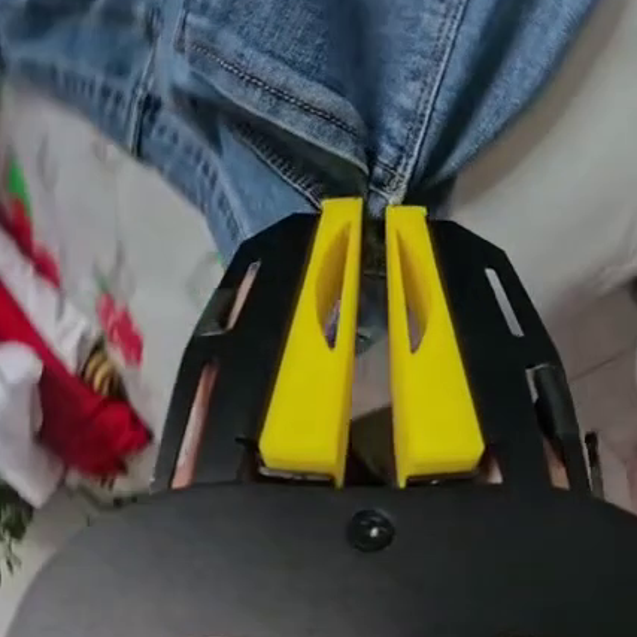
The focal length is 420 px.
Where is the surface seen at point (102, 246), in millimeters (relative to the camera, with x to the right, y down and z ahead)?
(-207, -57, 373)

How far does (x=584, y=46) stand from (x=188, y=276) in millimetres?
296

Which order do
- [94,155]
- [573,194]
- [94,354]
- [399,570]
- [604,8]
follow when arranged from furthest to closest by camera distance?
[94,354] → [94,155] → [573,194] → [604,8] → [399,570]

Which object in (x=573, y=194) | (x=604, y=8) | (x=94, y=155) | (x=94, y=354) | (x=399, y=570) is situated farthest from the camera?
(x=94, y=354)

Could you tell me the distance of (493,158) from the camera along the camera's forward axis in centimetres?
16.7

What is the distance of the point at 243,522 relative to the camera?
0.188ft

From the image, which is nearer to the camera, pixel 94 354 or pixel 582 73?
pixel 582 73

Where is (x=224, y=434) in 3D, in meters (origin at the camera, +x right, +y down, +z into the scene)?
(-0.016, 0.020, 0.073)

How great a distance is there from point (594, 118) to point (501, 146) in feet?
0.143

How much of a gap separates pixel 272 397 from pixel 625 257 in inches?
7.26

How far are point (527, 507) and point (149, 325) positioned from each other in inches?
14.86

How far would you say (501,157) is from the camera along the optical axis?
0.165 meters

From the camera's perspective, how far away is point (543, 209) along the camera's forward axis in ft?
0.556

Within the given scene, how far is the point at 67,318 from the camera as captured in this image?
467 millimetres

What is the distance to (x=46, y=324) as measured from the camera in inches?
17.89

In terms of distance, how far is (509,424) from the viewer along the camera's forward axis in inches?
2.72

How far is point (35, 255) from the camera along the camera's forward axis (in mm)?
474

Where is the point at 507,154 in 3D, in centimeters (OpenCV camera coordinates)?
(8.4, -7.0, 16.3)

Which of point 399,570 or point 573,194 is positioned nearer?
point 399,570

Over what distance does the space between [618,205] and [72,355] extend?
522mm

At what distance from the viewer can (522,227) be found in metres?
0.179

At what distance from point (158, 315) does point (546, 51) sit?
34.9 centimetres
